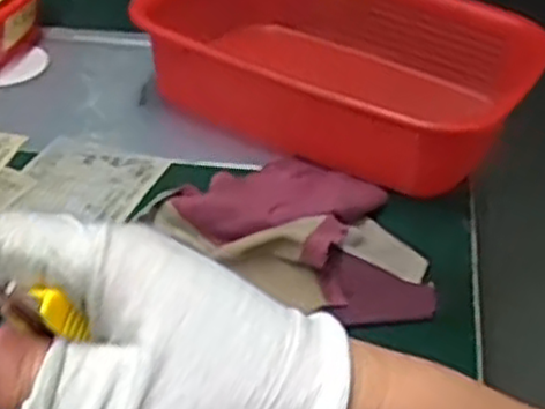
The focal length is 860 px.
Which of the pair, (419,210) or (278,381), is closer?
(278,381)

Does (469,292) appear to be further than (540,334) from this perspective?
No

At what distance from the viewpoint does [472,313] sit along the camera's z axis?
50.1cm

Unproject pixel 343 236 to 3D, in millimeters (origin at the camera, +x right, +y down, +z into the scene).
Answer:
(42, 19, 505)

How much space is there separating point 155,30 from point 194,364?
42.9 cm

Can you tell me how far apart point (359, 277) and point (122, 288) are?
0.932ft

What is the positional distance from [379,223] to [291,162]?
8.5 cm

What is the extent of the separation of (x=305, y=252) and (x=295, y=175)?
0.122 meters

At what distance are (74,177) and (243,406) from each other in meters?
0.394

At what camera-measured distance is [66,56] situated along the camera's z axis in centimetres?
74.0

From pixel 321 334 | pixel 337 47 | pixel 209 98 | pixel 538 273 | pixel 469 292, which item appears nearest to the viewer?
pixel 321 334

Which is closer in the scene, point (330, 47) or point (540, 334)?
point (330, 47)

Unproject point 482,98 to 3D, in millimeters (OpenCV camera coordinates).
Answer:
(176, -88, 713)

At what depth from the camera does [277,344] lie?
0.237 meters

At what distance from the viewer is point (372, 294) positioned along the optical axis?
495 millimetres

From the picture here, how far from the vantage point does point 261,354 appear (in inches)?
9.19

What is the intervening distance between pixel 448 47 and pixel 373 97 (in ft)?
0.282

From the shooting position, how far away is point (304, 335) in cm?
24.6

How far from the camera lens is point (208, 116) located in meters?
0.648

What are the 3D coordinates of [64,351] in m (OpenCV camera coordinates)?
(-0.054, 0.038, 0.227)

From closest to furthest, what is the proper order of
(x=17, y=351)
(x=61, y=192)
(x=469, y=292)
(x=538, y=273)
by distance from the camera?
(x=17, y=351), (x=469, y=292), (x=61, y=192), (x=538, y=273)

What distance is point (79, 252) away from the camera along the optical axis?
0.753 feet

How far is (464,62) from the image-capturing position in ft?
2.316
